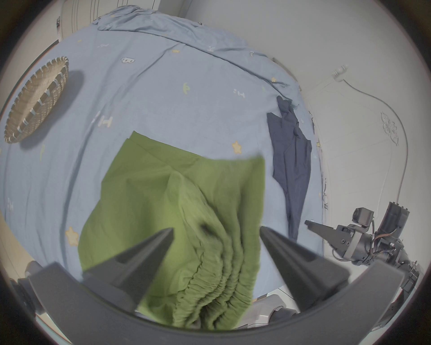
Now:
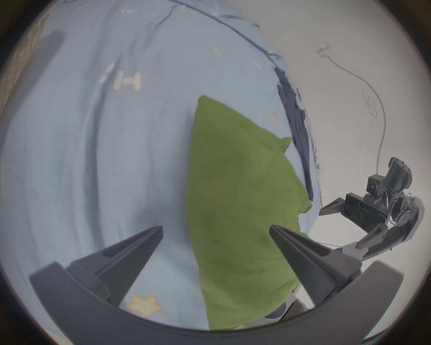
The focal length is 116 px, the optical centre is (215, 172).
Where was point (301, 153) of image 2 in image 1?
[285, 188]
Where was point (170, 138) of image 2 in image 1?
[114, 156]
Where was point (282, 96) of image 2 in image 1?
[271, 125]
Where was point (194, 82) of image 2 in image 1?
[144, 120]
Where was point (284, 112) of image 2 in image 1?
[267, 141]
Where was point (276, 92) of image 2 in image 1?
[262, 120]
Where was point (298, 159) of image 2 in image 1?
[276, 193]
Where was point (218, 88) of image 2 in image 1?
[164, 122]
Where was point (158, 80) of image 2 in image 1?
[120, 121]
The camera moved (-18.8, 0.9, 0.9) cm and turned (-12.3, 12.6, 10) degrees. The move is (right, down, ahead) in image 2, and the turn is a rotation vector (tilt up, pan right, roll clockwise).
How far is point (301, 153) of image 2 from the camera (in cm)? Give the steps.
Match in image 1: (285, 188)
Lens distortion: too large to triangulate
Depth by eye ≈ 39.0 cm
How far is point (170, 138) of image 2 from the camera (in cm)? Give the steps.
Match in image 1: (114, 156)
Lens distortion: too large to triangulate
Depth by eye ≈ 11.5 cm
